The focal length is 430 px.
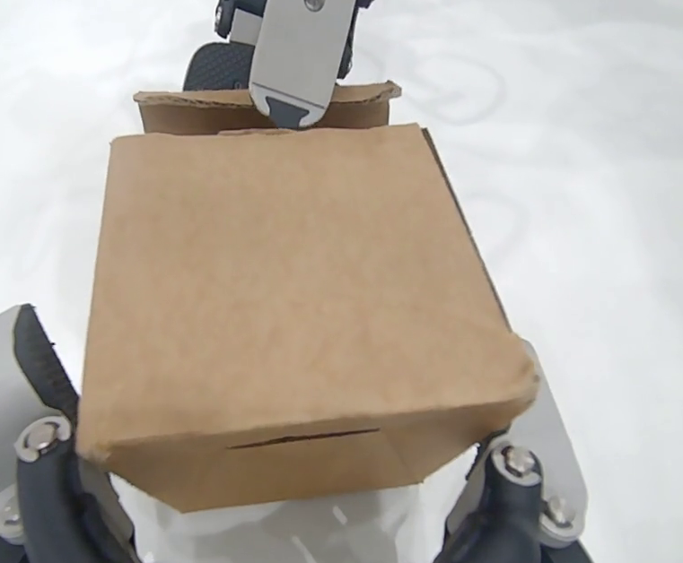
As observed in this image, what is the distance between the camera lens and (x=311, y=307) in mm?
84

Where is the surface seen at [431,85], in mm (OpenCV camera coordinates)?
(53, -118, 276)

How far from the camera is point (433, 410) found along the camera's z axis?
76 mm

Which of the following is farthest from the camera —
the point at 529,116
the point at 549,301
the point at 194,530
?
the point at 529,116

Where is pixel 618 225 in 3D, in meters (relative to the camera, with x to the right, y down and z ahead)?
(0.138, -0.028, 0.230)

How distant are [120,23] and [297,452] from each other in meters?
0.320

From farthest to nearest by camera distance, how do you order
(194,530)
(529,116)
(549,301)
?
(529,116) → (549,301) → (194,530)

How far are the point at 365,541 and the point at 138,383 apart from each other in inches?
3.91

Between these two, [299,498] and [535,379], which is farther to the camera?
[299,498]

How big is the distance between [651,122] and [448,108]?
0.426ft

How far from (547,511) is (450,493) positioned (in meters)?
0.068

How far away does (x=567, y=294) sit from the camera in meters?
0.201

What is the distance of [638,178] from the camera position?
25.3 cm

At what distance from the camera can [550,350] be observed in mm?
182

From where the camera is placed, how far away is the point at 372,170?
0.110 metres

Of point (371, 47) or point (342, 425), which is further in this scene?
point (371, 47)

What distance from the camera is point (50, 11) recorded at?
285mm

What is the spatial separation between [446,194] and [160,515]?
0.129 metres

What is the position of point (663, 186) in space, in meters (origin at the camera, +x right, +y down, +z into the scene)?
(0.175, -0.051, 0.253)

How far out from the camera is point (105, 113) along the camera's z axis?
0.231 m

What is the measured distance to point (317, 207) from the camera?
3.92 inches

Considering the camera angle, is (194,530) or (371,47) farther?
(371,47)

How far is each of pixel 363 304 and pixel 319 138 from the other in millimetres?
51
